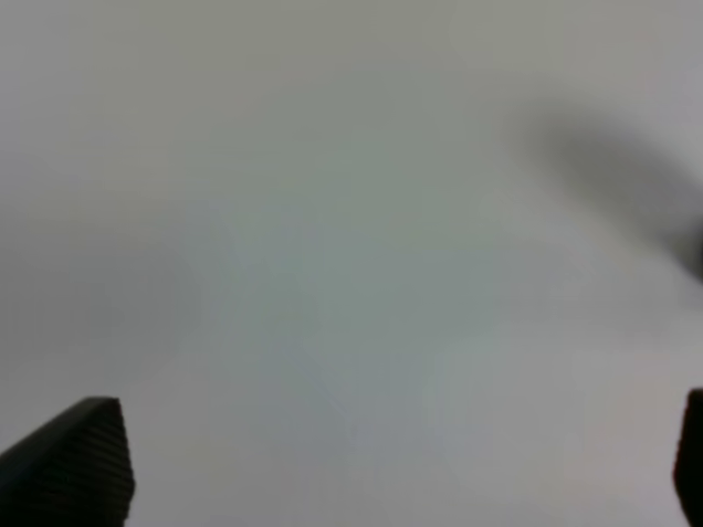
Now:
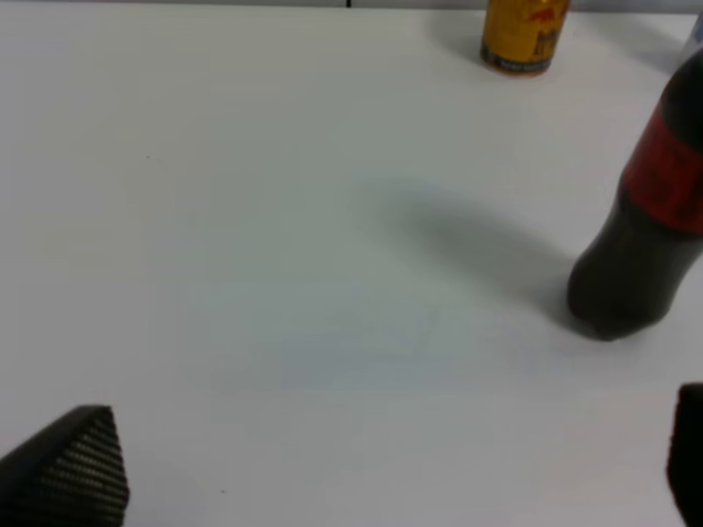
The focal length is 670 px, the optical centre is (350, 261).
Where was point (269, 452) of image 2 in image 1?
[406, 407]
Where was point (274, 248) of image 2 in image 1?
[401, 177]
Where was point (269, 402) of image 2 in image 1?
[403, 356]
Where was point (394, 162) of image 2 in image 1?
[533, 57]
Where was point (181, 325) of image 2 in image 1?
[315, 270]
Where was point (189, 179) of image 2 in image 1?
[306, 87]
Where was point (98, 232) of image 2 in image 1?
[222, 158]
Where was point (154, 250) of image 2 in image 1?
[279, 180]
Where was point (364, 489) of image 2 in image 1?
[495, 448]
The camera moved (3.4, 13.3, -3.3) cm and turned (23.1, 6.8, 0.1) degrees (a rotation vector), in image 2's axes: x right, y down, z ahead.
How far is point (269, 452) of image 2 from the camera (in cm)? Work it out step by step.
In image 1: (406, 407)
Lens distortion: small
Corrected for the turn = (406, 407) rotated by (-23.1, -6.8, -0.1) degrees = (329, 736)
Shift in y = 736 − 452 = 284 px
Pixels from centre = 736 − 261 = 475 px
Depth = (focal length × move down − pixels from centre × move ahead) / shift = (670 × 13.3 − 475 × (-3.3)) / 284 = (8911 − (-1567.5)) / 284 = 10478.5 / 284 = 36.9 cm
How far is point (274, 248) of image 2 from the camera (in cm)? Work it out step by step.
In image 1: (401, 177)
Lens distortion: small
Corrected for the turn = (401, 177) rotated by (-23.1, -6.8, -0.1) degrees = (321, 453)
Shift in y = 453 − 248 = 205 px
Pixels from centre = 453 − 261 = 192 px
Depth = (focal length × move down − pixels from centre × move ahead) / shift = (670 × 13.3 − 192 × (-3.3)) / 205 = (8911 − (-633.6)) / 205 = 9544.6 / 205 = 46.6 cm
